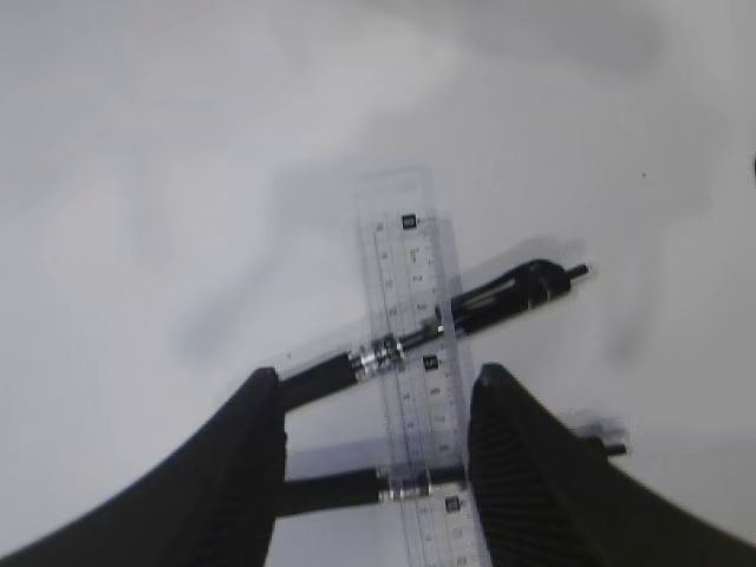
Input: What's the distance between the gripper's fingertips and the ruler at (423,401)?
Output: 0.102 m.
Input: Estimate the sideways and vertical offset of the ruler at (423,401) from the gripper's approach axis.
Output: 0.020 m to the right / 0.065 m down.
